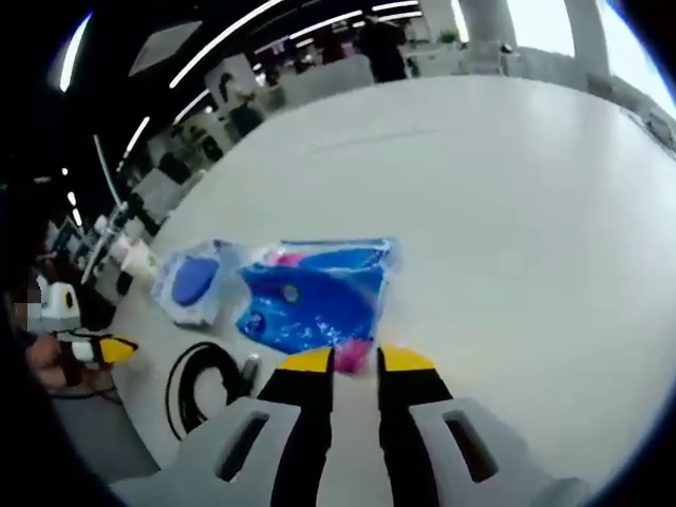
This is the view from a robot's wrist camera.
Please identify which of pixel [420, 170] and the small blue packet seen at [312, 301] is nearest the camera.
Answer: the small blue packet seen at [312, 301]
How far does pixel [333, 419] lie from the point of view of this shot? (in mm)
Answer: approximately 115 mm
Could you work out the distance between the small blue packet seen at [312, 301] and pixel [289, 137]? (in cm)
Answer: approximately 50.9 cm
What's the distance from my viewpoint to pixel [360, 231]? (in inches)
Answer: approximately 8.6 in
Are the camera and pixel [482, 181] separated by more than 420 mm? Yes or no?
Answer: no
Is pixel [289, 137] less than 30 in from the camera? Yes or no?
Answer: yes
